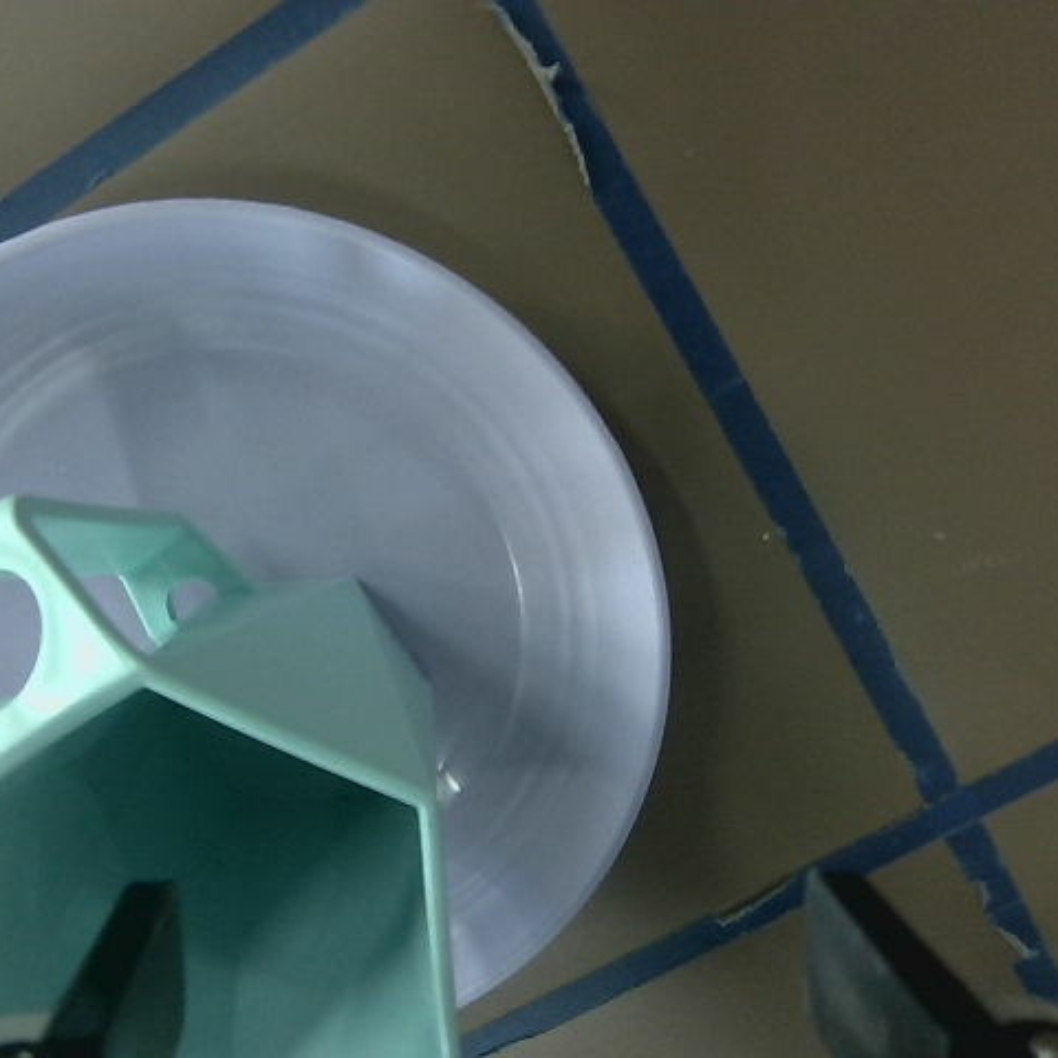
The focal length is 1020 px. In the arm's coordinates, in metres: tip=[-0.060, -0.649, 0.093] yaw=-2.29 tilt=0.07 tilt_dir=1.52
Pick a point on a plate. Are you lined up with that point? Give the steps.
Plate: at (265, 373)
Where the gripper would land: (479, 712)
Gap right in the image ≈ -0.048 m
Gap up in the image ≈ 0.083 m
Image right, in the arm's axes = (cos(yaw), sin(yaw)) = (cos(-2.29), sin(-2.29)) = (-0.659, -0.752)
Image up, in the arm's axes = (-sin(yaw), cos(yaw)) = (0.752, -0.659)
Move = gap right * image right + gap up * image up = -0.048 * (-0.659, -0.752) + 0.083 * (0.752, -0.659) = (0.094, -0.019) m
New position = tip + move = (-0.060, -0.649) + (0.094, -0.019) = (0.034, -0.668) m
Distance to move = sqrt(0.094^2 + (-0.019)^2) = 0.096 m
Lined up (within 0.02 m)? 0.096 >= 0.02, so no
